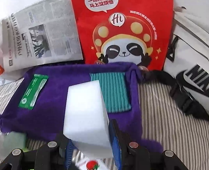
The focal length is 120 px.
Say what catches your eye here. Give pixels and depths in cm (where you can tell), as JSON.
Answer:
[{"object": "red panda paper bag", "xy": [122, 19], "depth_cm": 24.0}, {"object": "strawberry sachet", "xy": [94, 169], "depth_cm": 17.3}, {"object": "white foam sponge block", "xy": [86, 111], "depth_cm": 7.9}, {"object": "white Nike bag", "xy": [207, 79]}]

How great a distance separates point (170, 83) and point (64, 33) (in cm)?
30.8

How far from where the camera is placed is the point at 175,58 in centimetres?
25.4

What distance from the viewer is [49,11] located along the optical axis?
24.2 cm

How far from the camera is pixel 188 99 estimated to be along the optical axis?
22.2cm

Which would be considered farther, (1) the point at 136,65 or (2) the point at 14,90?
(2) the point at 14,90

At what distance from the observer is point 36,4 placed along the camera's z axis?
0.227m

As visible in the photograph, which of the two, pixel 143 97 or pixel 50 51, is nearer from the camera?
pixel 143 97

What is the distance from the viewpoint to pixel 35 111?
0.877 ft

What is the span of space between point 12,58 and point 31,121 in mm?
216

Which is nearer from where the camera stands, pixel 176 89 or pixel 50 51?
pixel 176 89

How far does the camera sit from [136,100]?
234 mm

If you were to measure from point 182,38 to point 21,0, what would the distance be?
0.505m

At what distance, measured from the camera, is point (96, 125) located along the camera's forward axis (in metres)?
0.071

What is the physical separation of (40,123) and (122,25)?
297 mm

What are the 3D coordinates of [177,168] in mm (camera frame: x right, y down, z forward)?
(46, 49, 49)

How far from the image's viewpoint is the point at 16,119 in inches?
9.58

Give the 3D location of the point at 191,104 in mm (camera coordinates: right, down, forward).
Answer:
(198, 41, 216)
